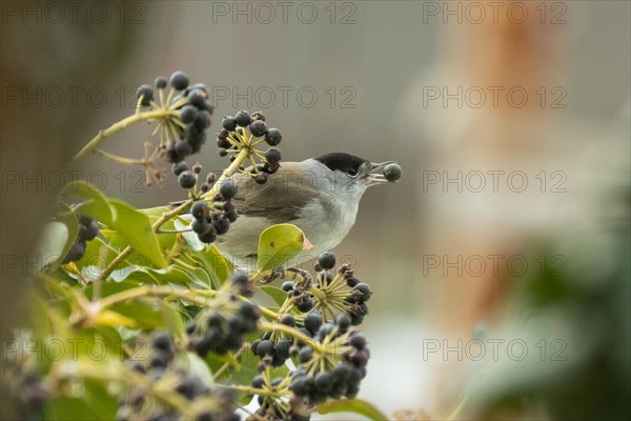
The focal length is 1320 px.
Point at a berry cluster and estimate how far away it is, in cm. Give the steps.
Pixel: (185, 114)
Edge pixels: (170, 76), (189, 154)
Span in the image = √((189 − 170)² + (154 − 76)²) = 80 px
True span ≈ 3.0 cm
Distance from the camera = focal length × true span ÷ span in the image = 1320 × 3.0 ÷ 80 = 49.5 cm
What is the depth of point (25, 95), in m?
0.445
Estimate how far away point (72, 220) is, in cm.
49.8
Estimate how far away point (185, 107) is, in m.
0.495
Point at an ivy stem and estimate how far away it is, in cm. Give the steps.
Pixel: (180, 209)
Edge pixels: (98, 277), (249, 153)
Span in the image = √((249 − 98)² + (277 − 153)²) = 195 px
True span ≈ 8.0 cm
Distance from the camera = focal length × true span ÷ span in the image = 1320 × 8.0 ÷ 195 = 54.2 cm
